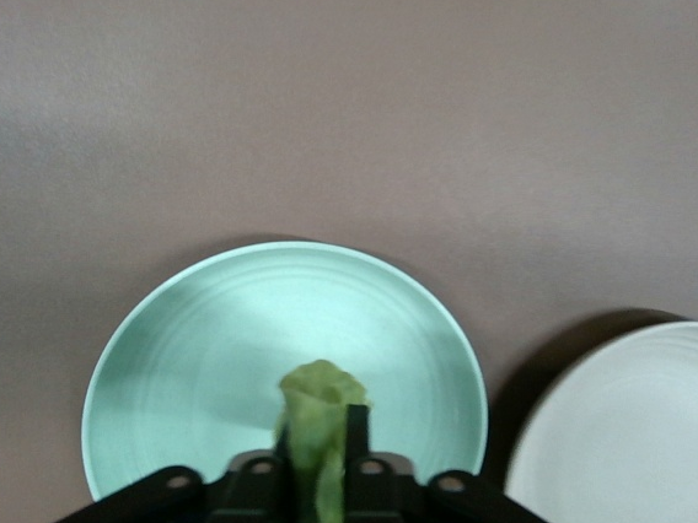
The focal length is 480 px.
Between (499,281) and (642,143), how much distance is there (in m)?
0.115

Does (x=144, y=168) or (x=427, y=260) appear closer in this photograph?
(x=144, y=168)

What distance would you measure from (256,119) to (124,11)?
7.8 centimetres

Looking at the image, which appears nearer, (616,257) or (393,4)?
(393,4)

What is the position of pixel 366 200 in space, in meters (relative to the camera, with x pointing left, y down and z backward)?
(-0.010, -0.032, -0.254)

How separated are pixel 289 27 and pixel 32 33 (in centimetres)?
12.0

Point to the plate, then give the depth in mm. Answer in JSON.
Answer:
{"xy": [208, 360], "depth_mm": 247}

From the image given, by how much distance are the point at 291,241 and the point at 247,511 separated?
16.7cm

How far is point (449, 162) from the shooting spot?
0.257 meters

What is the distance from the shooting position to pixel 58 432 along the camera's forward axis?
0.253 metres

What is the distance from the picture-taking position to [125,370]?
23.3cm

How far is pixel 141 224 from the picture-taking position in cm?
24.3

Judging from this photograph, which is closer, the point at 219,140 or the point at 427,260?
the point at 219,140

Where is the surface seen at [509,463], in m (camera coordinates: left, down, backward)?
(-0.091, 0.115, -0.267)

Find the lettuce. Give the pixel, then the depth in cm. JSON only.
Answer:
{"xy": [322, 458], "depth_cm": 12.6}

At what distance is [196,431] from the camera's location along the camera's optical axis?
9.93 inches

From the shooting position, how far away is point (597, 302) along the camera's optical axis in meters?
0.279

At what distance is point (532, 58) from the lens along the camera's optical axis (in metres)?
0.255

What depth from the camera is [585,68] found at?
259 millimetres
